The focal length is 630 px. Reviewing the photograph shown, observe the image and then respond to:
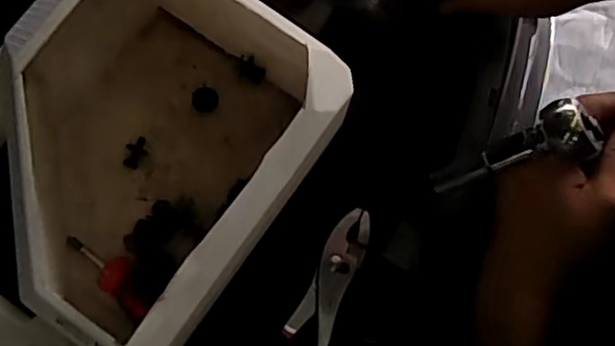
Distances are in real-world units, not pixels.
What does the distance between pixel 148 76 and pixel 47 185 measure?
110 mm

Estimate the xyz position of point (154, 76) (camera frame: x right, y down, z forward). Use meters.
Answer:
(-0.118, -0.074, 0.486)

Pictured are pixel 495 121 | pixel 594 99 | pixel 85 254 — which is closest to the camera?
pixel 594 99

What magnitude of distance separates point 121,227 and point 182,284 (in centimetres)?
12.6

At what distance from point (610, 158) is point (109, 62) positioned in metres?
0.35

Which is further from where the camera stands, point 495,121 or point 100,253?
point 495,121

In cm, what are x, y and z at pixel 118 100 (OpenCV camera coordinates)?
(-14.3, -5.5, 48.2)

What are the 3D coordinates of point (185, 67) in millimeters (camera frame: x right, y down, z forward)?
(-94, -81, 491)

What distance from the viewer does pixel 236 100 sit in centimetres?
48.7

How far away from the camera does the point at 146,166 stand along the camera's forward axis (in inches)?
18.77

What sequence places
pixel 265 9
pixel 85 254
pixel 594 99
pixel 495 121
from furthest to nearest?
pixel 495 121 > pixel 85 254 > pixel 265 9 > pixel 594 99

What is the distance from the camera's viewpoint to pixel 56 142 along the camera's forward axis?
467 mm

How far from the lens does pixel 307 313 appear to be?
0.47 meters

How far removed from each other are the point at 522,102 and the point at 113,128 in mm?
318

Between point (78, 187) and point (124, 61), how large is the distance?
0.10 metres

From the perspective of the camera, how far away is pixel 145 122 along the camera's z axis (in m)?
0.48

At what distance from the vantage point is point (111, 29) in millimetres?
483

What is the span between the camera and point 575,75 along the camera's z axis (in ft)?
4.77

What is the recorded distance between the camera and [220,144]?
0.48 metres

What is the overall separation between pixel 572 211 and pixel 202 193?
260 millimetres

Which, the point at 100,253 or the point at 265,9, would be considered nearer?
the point at 265,9

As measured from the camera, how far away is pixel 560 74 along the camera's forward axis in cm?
145.0
